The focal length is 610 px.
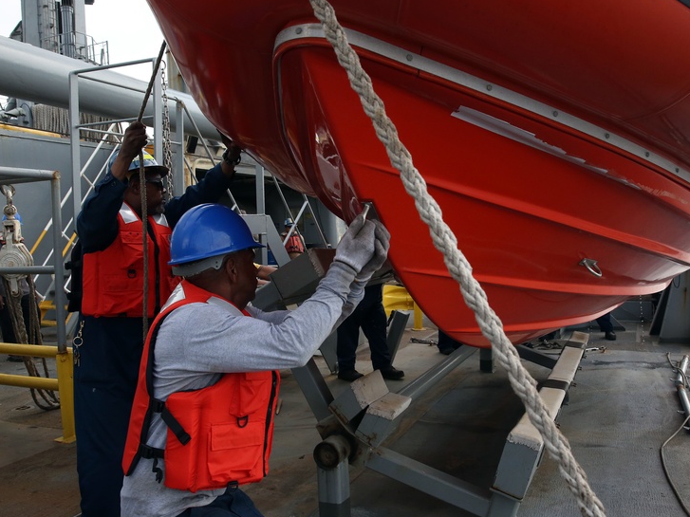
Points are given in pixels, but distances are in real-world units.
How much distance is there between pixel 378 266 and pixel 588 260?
125 centimetres

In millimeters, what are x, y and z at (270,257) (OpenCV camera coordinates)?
(-815, -9, 6739)

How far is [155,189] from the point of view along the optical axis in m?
2.19

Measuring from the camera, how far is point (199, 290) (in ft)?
4.68

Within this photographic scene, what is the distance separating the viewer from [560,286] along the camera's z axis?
7.97 ft

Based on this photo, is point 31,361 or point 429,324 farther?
point 429,324

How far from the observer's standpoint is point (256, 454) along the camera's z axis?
1.37 meters

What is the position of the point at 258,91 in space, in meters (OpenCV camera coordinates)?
(-0.30, -0.59, 2.16)

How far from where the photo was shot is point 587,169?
84.1 inches

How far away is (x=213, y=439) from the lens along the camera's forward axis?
1307mm

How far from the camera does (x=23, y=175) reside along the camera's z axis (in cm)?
272

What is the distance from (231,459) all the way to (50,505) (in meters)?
1.63

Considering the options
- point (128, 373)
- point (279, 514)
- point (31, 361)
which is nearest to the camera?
point (128, 373)

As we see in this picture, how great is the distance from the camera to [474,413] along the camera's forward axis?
3.67 m

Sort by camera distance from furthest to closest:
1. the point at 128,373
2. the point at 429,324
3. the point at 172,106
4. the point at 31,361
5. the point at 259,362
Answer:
the point at 429,324 → the point at 172,106 → the point at 31,361 → the point at 128,373 → the point at 259,362

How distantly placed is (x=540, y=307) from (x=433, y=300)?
665 millimetres

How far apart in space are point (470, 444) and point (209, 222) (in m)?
2.23

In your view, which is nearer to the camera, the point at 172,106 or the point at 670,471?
the point at 670,471

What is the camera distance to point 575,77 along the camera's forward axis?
1.83 metres

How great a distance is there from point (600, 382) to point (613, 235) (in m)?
2.20

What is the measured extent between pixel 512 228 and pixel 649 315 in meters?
5.35

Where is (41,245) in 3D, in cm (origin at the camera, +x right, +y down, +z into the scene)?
(-368, -16, 752)

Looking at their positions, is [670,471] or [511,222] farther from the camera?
[670,471]
